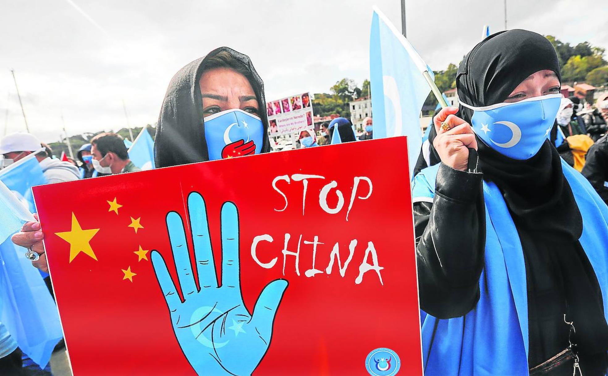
**Question:** Identify whichever of the placard with photographs at column 289, row 114 and the black hijab at column 511, row 174 lies farther from the camera.
**Answer:** placard with photographs

**Question:** Find the depth of the blue face mask at column 516, row 125. Give it in centimeters. Number only.
**Answer:** 72.3

**Question:** From this vantage point, how far off is the spot at column 518, row 232? Give it in centimeters. Number only.
**Answer:** 73.5

**Question:** Distance of the spot at column 125, row 209 from the lens? Give it in centimeters. Number only.
**Answer:** 72.5

**Question:** depth from camera for the spot at column 63, row 300
Give it in centimeters. Number only.
**Answer:** 76.1

**Question:** How far is the placard with photographs at column 289, row 114 from the blue face mask at column 516, row 125? Give it in centimeters. Number only.
**Answer:** 293.1

**Question:** Can you tell if the spot at column 544, row 295 is more than 200 centimetres away from the camera?
**Answer:** No

